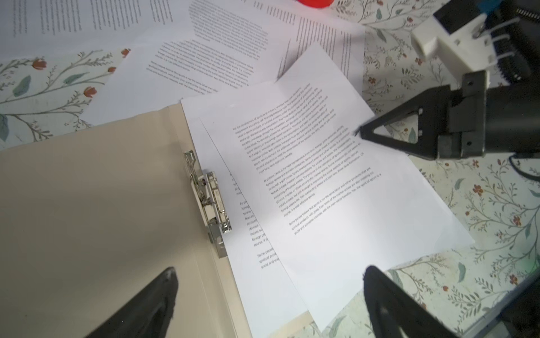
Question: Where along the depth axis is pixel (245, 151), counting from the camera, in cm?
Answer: 26.9

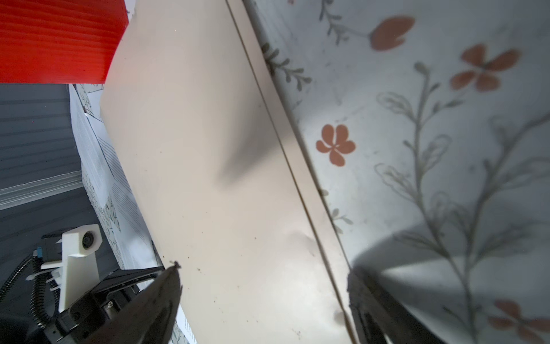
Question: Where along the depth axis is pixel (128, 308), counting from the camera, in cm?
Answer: 6.8

